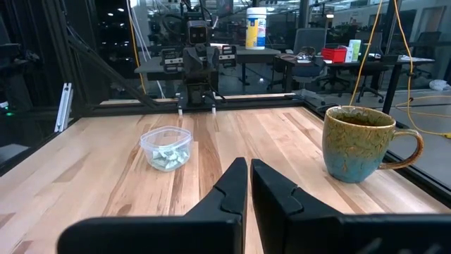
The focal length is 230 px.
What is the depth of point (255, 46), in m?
1.264
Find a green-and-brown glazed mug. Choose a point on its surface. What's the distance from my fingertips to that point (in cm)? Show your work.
Where the fingertips would meet: pixel (252, 167), depth ≈ 10.9 cm
Green-and-brown glazed mug: pixel (359, 131), depth ≈ 33.7 cm
Ahead = object depth - fingertip depth = 33.7 - 10.9 = 22.8 cm
Right of the fingertips ≈ 18.2 cm
Down from the fingertips ≈ -1.3 cm
Straight-line distance = √(ahead² + right² + down²) = √(22.8² + 18.2² + (-1.3)²) = 29.2 cm
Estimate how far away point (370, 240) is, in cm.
3.6
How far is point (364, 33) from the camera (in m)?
3.432
